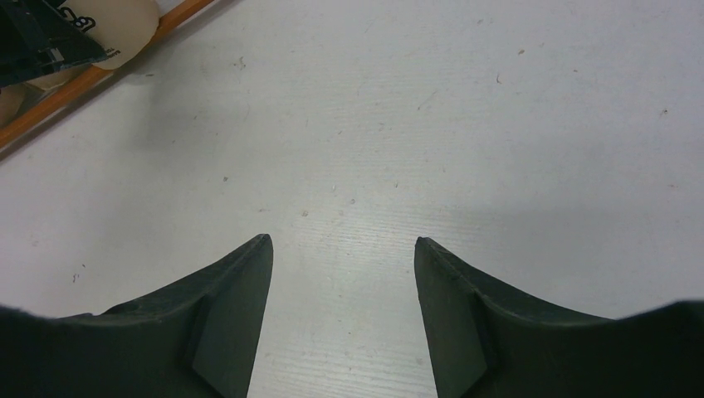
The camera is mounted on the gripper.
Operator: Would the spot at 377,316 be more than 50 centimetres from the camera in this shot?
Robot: no
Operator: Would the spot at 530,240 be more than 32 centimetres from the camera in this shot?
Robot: no
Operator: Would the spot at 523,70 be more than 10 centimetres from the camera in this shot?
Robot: yes
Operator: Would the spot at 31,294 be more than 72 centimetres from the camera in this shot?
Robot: no
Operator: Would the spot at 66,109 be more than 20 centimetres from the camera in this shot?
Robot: yes
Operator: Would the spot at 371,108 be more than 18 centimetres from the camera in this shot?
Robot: yes
